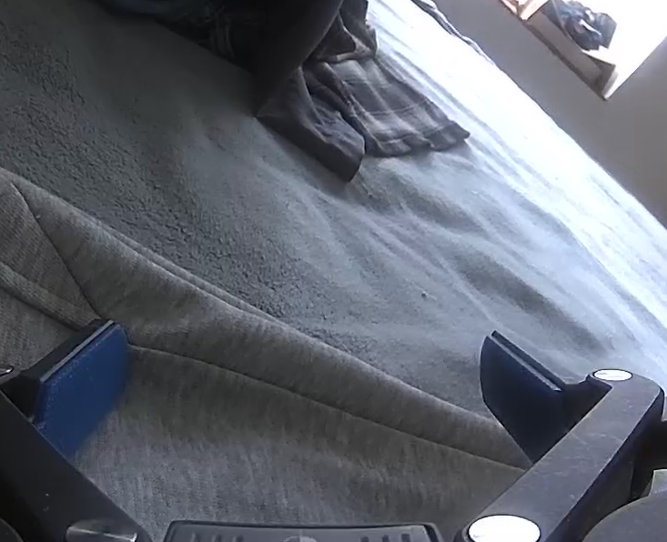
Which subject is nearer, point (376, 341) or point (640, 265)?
point (376, 341)

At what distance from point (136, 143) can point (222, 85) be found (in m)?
0.11

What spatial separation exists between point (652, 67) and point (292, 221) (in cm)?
210.5

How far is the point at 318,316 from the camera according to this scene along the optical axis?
9.36 inches

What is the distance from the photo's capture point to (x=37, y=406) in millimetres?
98

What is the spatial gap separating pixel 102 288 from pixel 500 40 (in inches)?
83.16

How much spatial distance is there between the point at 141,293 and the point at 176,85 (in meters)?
0.17

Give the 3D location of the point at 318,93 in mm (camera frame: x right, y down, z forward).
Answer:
(-9, -111, 420)

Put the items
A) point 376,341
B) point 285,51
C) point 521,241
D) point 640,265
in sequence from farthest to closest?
point 640,265, point 521,241, point 285,51, point 376,341

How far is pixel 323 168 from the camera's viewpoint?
35.8cm

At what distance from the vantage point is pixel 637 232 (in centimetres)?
102.9

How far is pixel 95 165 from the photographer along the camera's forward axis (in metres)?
0.21

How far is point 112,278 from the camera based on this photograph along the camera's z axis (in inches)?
6.15

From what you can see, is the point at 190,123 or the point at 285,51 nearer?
the point at 190,123

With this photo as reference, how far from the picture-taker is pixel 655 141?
2093mm

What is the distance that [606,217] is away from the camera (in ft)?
2.91

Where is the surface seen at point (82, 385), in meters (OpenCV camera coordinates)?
(-0.044, 0.021, 0.114)
